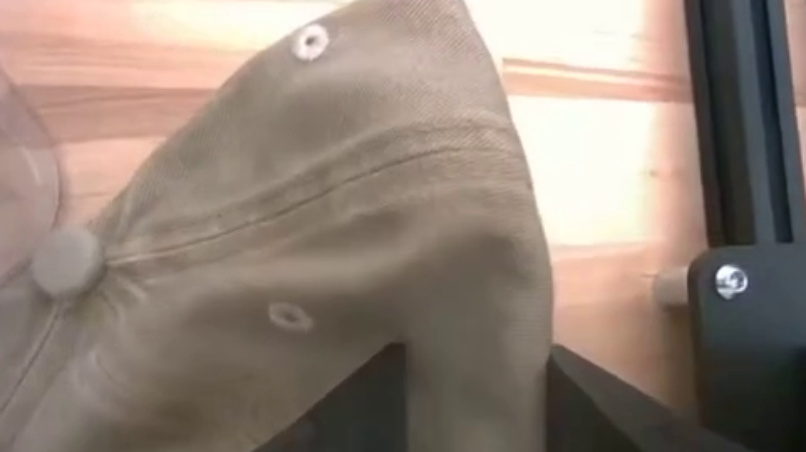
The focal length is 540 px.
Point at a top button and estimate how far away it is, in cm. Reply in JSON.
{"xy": [66, 260], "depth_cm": 12.0}
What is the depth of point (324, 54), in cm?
11.7
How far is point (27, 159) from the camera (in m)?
0.131
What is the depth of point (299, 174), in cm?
11.6
